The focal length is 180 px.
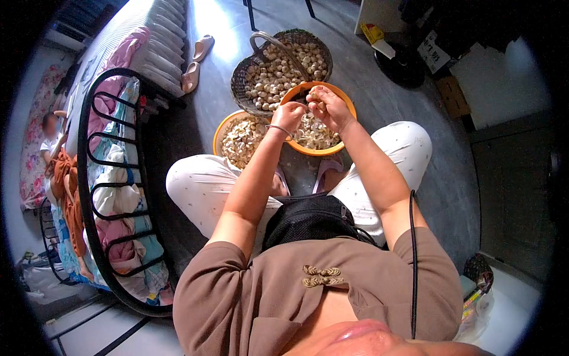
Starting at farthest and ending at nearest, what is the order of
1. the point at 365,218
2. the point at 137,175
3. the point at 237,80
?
the point at 237,80 > the point at 137,175 > the point at 365,218

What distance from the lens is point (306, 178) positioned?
849 millimetres

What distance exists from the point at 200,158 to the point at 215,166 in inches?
1.86

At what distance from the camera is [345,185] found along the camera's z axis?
18.30 inches

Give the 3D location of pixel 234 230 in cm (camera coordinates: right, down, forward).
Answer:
(-9.2, 8.6, 32.1)

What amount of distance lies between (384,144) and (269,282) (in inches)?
14.85

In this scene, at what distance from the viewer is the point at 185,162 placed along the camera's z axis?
405mm

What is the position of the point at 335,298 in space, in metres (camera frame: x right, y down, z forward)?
(0.073, 0.161, 0.213)

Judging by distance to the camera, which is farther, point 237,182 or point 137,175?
point 137,175

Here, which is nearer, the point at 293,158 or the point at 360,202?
the point at 360,202

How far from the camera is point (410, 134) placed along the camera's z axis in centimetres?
34.2

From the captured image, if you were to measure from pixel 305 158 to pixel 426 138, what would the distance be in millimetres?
566

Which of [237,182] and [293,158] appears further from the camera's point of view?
[293,158]

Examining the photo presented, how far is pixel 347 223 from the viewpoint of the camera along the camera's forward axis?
0.375m

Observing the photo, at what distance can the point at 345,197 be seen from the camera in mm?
447

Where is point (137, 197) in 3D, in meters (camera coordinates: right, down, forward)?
(-0.454, 0.042, 0.432)

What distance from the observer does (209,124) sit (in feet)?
3.027

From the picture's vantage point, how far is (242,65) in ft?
2.395

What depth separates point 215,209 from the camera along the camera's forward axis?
415 mm

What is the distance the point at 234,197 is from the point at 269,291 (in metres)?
0.234

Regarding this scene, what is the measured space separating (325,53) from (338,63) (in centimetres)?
19.4

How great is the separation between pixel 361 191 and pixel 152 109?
3.532ft

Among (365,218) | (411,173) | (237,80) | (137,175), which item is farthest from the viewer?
(237,80)
